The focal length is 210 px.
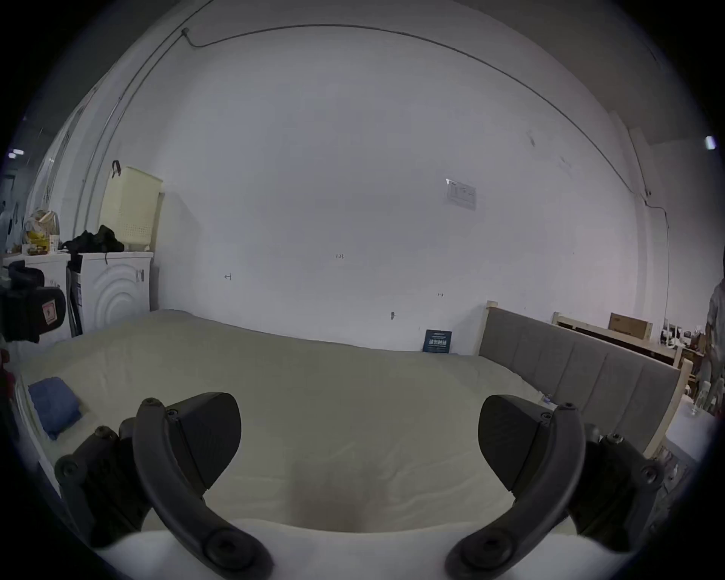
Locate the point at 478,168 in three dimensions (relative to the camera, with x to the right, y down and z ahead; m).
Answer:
(0.772, -0.811, 1.152)

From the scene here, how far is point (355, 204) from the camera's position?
3.712 ft

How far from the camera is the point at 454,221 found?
1179 mm

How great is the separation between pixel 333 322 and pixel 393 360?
39.5 centimetres

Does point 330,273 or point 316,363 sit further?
point 330,273

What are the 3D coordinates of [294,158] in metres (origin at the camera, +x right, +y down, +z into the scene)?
(-0.404, -0.784, 1.078)

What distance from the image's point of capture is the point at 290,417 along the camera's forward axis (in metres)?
0.477

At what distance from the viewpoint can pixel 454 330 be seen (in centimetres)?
124.5

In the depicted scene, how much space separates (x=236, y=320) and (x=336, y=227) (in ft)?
2.649

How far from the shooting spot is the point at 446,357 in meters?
1.133

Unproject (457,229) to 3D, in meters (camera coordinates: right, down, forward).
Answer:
(0.573, -0.369, 1.185)

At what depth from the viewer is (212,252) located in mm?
1095

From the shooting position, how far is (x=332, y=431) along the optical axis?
46.1 centimetres

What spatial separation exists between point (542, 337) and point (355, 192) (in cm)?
120.2

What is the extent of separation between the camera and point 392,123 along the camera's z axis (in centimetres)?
108.8

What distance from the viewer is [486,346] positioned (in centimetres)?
111.4

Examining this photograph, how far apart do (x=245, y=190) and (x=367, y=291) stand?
0.953m

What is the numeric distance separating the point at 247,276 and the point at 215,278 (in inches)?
9.16

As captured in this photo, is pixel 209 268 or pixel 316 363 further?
pixel 209 268

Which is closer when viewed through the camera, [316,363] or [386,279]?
[316,363]

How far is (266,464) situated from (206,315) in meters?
1.151
